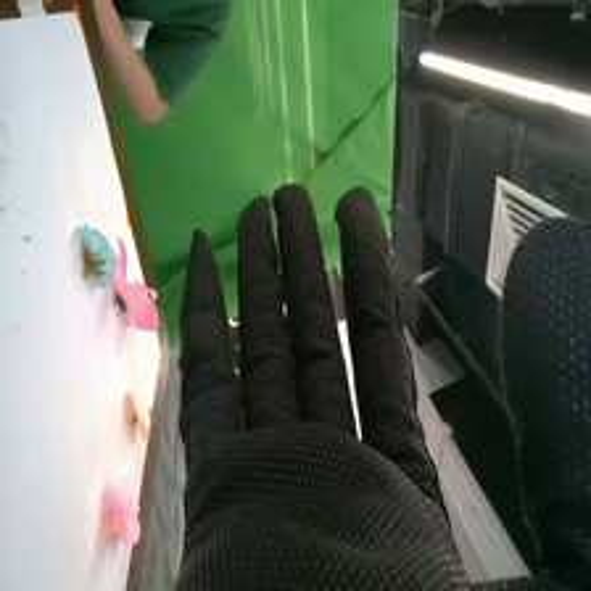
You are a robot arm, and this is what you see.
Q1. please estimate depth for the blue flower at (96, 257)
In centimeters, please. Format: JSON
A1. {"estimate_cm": 31}

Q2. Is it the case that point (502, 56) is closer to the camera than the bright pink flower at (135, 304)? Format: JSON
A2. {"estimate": false}

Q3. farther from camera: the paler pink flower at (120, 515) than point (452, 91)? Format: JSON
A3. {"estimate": false}

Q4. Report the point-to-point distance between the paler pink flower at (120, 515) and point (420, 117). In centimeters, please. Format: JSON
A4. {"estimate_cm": 298}

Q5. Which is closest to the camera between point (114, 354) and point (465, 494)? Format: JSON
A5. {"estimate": "point (114, 354)"}

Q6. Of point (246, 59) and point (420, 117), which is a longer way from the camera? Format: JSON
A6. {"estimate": "point (420, 117)"}

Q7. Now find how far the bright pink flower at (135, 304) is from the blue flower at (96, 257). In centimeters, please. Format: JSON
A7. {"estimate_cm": 7}

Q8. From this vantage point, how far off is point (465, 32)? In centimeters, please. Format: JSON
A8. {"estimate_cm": 229}

